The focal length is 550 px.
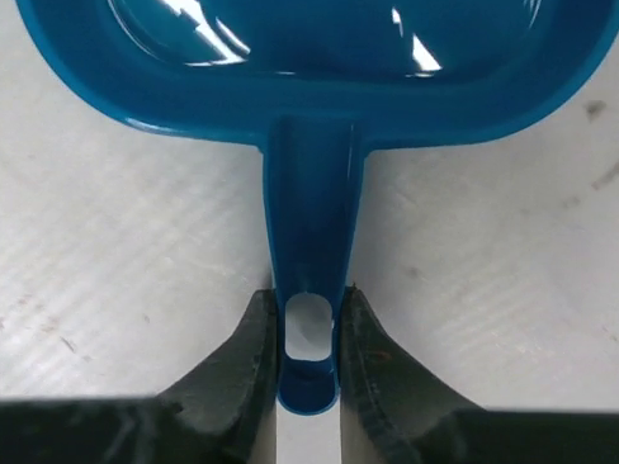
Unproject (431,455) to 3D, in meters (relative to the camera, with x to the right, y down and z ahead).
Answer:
(0.009, 0.017, 0.041)

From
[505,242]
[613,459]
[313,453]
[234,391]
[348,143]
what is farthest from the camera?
[313,453]

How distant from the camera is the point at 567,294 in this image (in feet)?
0.496

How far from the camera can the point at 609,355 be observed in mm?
159

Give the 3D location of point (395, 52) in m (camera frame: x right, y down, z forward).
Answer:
(0.019, -0.040, 0.121)

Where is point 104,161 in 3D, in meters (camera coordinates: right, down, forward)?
(-0.051, -0.018, 0.135)

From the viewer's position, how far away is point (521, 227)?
0.143 meters

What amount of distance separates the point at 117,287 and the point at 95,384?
3.5 centimetres

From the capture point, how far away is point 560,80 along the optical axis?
111 millimetres

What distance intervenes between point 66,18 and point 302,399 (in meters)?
0.097

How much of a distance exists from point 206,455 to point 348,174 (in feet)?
0.262

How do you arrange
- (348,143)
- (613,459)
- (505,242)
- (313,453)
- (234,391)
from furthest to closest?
(313,453) → (505,242) → (348,143) → (234,391) → (613,459)

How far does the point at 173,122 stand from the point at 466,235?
80mm

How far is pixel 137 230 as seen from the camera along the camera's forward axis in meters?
0.143

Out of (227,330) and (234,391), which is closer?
(234,391)

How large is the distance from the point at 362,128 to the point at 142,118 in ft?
0.145

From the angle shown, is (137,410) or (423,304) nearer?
(137,410)

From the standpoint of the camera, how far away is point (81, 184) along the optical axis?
138 mm

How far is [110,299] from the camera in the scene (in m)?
0.151

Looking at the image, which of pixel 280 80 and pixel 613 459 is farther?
pixel 280 80

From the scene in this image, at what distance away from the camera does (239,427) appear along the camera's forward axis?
0.063 metres

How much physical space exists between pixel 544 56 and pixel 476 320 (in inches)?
2.88

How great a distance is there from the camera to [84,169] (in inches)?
5.36
